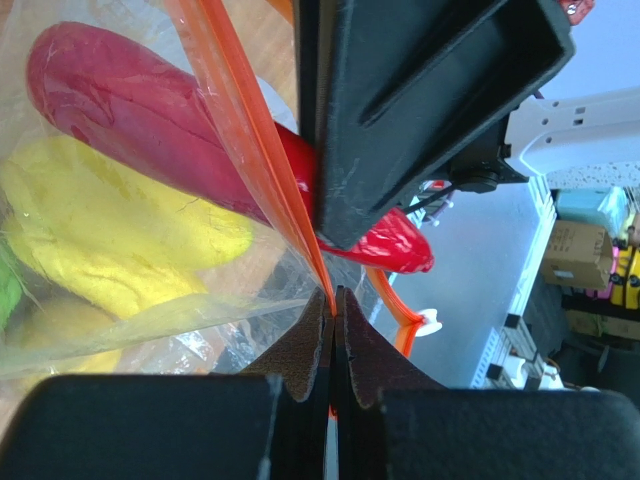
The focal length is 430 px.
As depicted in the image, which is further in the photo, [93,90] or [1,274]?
[1,274]

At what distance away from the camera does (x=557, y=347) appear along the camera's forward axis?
3.13 metres

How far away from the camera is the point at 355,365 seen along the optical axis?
8.2 centimetres

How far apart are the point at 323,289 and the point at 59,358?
23.1 centimetres

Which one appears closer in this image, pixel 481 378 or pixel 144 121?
pixel 144 121

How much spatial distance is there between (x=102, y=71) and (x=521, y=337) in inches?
35.51

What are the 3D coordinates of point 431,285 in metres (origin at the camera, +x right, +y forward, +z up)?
(0.160, 0.613, -0.065)

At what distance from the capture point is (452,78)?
0.11 m

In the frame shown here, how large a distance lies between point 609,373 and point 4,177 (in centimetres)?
314.2

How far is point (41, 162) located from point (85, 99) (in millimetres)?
151

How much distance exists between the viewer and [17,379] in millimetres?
267

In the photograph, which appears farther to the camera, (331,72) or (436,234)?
(436,234)

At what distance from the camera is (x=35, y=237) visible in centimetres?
24.9

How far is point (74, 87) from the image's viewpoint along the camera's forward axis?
0.12 m

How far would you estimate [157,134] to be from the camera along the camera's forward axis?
12.0 cm

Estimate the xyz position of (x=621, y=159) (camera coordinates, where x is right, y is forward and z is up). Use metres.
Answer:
(0.247, 0.342, 0.066)

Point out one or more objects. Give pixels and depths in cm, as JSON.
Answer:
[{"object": "orange-red zipper strip", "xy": [250, 141], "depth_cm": 11.0}]

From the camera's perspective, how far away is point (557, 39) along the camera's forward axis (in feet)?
0.33
